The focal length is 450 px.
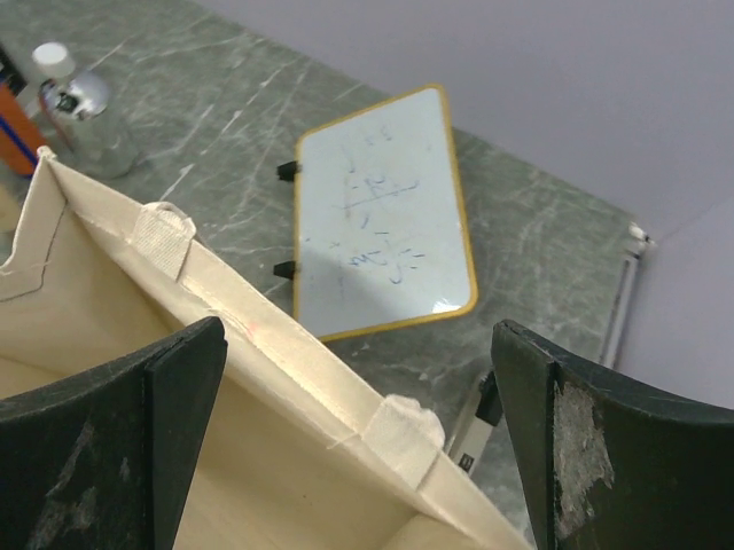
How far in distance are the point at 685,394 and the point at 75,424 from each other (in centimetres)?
56.0

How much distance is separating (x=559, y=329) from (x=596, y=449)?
0.548 metres

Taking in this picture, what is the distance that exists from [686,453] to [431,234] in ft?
1.394

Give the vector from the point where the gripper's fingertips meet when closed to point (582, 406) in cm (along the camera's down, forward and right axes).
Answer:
(1.0, -6.1, 4.4)

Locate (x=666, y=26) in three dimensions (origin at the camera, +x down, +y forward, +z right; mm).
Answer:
(-259, 471, 308)

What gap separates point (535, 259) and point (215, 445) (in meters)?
0.468

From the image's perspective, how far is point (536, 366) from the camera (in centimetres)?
11.2

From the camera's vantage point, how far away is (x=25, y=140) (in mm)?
524

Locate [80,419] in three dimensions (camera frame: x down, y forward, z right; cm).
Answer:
(2.4, 7.3, -4.8)

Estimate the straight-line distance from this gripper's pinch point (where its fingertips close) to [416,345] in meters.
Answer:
0.414

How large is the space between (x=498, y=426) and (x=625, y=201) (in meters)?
0.400

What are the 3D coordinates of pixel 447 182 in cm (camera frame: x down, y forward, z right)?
(-9.7, 49.3, 7.9)

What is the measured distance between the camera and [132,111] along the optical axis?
0.637 meters

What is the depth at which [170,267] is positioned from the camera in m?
0.271

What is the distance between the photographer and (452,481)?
0.221 meters

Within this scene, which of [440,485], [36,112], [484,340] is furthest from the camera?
[36,112]

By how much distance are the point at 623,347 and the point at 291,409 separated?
0.526 m

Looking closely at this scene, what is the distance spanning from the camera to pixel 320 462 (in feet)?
1.550

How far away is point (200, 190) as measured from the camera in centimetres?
59.9

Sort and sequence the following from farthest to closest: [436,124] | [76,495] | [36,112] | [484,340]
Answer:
1. [36,112]
2. [484,340]
3. [436,124]
4. [76,495]

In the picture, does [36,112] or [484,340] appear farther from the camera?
[36,112]

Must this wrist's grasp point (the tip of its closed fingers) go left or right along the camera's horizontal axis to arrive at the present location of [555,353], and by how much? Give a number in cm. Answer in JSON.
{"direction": "right", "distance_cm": 4.7}

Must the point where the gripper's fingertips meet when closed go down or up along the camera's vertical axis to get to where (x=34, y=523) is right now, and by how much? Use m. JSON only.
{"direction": "down", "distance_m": 0.021}

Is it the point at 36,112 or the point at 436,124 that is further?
the point at 36,112

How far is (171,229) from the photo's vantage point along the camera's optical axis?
0.265 metres

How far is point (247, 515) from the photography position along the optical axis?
0.442m

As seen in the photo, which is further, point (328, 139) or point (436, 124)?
point (328, 139)
